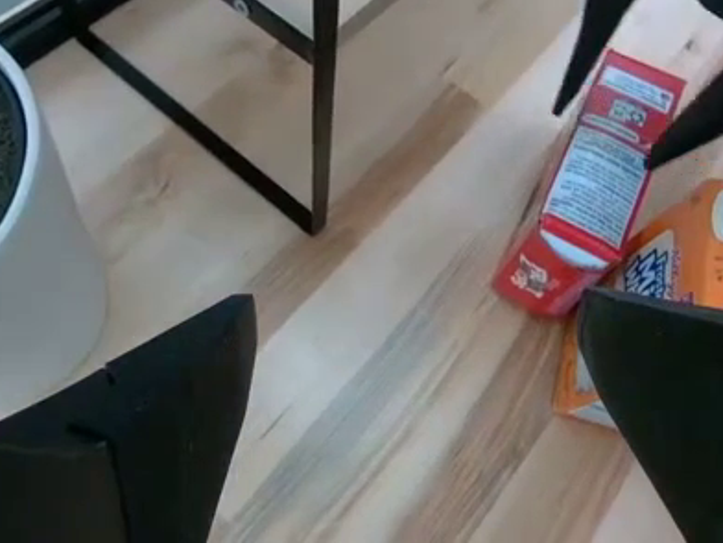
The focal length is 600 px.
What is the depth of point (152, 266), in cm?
31.5
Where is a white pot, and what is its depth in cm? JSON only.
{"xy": [0, 333], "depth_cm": 19.1}
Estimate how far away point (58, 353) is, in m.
0.256
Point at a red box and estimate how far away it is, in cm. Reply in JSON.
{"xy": [567, 253], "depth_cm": 25.7}
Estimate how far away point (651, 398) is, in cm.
8.4
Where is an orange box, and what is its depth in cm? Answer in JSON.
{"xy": [722, 255], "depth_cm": 20.2}
